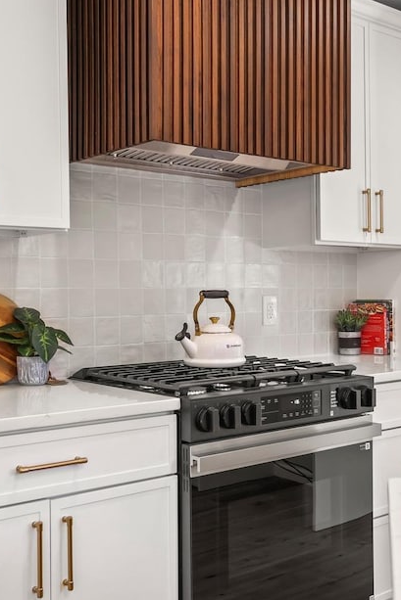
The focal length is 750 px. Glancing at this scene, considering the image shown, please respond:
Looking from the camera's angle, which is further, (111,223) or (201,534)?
(111,223)

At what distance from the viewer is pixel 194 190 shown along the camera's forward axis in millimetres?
3010

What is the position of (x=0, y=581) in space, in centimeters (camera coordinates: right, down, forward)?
(-48, 68, 183)

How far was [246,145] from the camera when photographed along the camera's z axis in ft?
8.05

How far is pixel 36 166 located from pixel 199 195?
36.4 inches

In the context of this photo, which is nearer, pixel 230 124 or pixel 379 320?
pixel 230 124

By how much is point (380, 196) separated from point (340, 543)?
150cm

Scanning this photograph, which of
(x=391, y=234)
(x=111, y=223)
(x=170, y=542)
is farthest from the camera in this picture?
(x=391, y=234)

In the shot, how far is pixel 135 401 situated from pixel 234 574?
0.62m

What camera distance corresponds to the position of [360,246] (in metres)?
3.25

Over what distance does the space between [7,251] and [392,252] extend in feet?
6.04

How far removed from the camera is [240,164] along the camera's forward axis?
272 centimetres

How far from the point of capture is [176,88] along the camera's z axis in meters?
2.25

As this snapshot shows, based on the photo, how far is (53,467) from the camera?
74.6 inches

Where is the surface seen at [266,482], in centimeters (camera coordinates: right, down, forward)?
(20, 56, 230)

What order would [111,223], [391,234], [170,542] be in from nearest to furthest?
[170,542] → [111,223] → [391,234]

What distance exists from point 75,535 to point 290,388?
81 cm

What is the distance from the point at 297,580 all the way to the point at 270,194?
1570mm

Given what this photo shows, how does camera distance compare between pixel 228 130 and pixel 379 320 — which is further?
pixel 379 320

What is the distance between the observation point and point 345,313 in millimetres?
3508

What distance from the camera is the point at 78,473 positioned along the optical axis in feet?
6.42

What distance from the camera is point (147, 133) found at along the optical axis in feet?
7.27

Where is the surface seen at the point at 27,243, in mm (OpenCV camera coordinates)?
(-591, -195, 2572)
